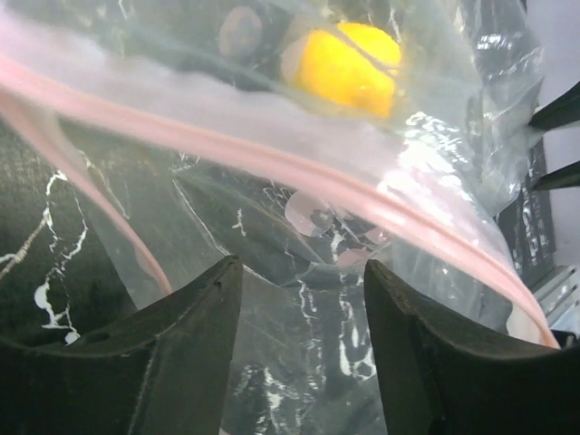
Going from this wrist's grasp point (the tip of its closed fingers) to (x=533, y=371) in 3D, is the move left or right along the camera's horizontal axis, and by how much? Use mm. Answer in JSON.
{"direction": "right", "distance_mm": 23}

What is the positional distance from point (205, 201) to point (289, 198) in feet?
0.20

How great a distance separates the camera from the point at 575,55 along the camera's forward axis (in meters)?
0.61

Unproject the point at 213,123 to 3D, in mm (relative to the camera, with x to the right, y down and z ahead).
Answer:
(-40, -50, 211)

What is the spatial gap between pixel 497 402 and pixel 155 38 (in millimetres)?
215

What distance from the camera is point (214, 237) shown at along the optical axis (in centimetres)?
21.7

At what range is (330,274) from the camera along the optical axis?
10.76 inches

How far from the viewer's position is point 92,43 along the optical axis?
0.602ft

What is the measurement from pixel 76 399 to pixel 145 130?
6.43 inches

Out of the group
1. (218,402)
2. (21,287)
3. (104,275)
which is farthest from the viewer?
(104,275)

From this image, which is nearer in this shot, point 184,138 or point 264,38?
point 184,138

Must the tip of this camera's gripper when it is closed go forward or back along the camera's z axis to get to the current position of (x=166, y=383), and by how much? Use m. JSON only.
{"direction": "back", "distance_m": 0.074}

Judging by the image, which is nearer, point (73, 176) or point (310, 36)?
point (73, 176)

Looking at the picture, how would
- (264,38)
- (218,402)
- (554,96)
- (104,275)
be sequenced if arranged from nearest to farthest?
(218,402) < (104,275) < (264,38) < (554,96)

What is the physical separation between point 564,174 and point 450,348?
232mm

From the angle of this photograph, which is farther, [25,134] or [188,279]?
[188,279]

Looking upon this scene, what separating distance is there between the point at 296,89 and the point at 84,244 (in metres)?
0.16

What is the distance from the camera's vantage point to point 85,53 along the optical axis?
0.595ft

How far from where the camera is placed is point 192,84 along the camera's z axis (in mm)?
212

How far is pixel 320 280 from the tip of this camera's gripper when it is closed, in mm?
121

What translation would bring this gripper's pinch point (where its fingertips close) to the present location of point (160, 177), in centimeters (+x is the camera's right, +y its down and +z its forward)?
(-6.9, -3.9, 5.1)

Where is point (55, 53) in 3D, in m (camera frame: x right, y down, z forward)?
(-0.102, -0.071, 0.174)

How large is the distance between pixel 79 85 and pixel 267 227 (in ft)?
0.40

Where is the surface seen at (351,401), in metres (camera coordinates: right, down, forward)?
(0.045, 0.134, 0.280)

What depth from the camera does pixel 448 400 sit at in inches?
2.50

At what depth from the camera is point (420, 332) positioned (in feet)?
0.26

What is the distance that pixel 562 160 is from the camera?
0.64 m
